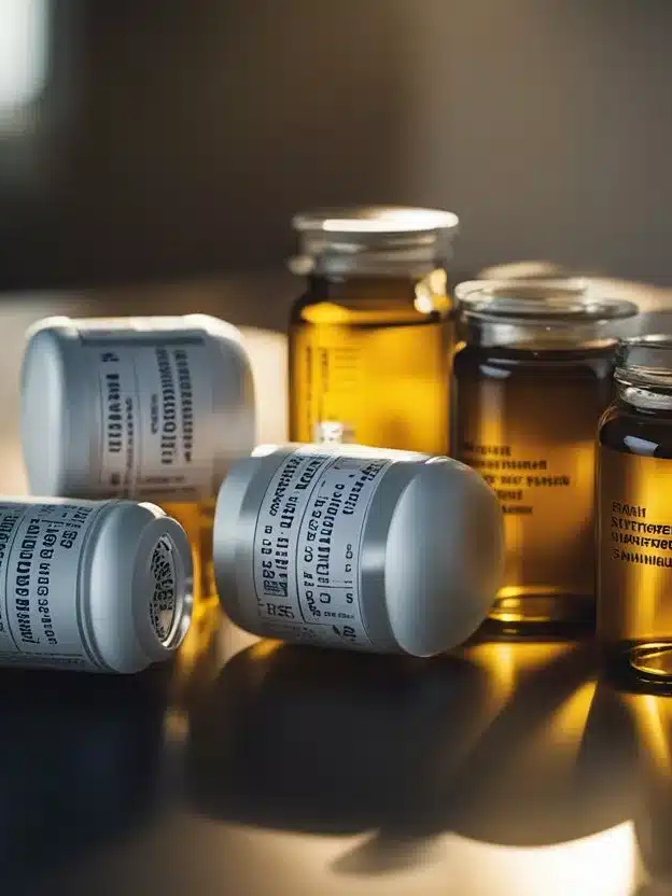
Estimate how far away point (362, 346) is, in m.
0.65
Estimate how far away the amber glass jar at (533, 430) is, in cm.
62.4
